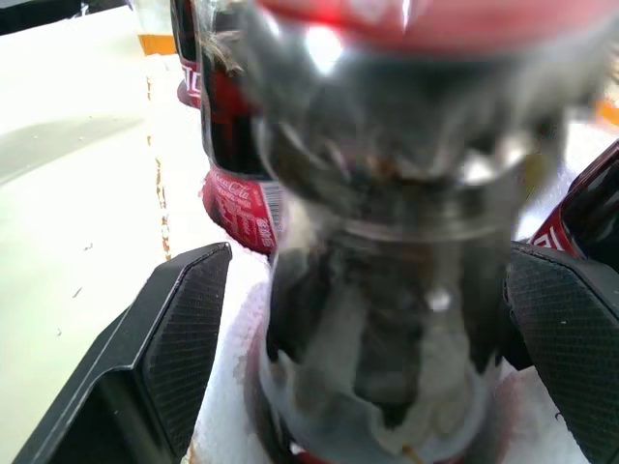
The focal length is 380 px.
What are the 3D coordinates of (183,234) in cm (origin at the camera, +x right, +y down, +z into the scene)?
(-4.4, 0.1, 13.6)

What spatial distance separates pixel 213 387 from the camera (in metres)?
0.09

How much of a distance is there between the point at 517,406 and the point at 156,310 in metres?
0.08

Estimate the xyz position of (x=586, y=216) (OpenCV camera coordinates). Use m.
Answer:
(0.074, -0.004, 0.099)

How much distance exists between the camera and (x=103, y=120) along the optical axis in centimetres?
37.6

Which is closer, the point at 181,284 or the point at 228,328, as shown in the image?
the point at 181,284

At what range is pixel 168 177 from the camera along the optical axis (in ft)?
0.51

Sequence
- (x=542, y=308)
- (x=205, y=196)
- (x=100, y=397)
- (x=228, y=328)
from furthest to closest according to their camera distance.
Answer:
(x=205, y=196), (x=228, y=328), (x=542, y=308), (x=100, y=397)

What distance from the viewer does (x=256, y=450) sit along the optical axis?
0.08 meters

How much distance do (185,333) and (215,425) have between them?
0.03m

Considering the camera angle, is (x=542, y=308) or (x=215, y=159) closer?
(x=542, y=308)

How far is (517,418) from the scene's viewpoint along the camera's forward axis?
86 mm

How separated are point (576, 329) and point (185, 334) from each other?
0.07 meters

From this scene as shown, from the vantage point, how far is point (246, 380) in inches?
3.74

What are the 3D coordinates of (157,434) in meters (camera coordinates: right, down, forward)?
(-0.024, 0.033, 0.062)

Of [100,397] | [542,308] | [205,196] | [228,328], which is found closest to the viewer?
[100,397]

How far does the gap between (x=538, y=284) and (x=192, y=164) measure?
0.13m

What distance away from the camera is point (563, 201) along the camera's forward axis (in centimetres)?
10.9

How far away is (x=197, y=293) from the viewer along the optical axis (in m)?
0.08

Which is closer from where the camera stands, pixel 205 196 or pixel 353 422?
pixel 353 422

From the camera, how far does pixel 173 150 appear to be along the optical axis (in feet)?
0.55
